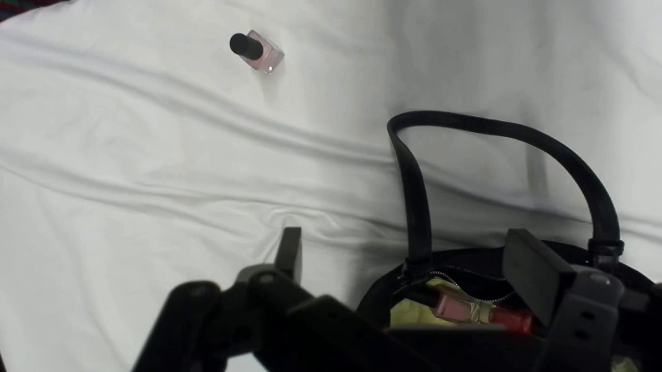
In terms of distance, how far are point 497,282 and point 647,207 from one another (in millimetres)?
196

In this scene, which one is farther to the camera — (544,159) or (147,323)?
(147,323)

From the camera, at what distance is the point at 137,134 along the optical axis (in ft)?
1.404

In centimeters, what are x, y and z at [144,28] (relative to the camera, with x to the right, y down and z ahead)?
(-19.9, -16.9, 40.1)

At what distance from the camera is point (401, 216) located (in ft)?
1.322

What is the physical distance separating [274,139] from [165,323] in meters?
0.325

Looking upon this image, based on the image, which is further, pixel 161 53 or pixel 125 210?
pixel 125 210

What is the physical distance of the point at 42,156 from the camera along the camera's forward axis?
17.71 inches

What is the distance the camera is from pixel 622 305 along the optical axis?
11.0cm

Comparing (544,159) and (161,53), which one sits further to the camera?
(161,53)

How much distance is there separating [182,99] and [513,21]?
0.341 m

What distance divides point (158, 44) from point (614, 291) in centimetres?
43.6

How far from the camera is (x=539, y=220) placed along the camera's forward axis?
38.4 cm

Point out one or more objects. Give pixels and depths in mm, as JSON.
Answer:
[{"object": "red bottle", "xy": [511, 320], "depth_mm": 339}, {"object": "pale pink bottle", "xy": [266, 55], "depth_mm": 349}]

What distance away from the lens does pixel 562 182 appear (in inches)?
14.84

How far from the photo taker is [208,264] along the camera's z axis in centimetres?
45.0

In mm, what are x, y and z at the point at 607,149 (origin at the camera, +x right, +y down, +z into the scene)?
(263, -38, 365)

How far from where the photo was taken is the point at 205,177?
0.426 metres
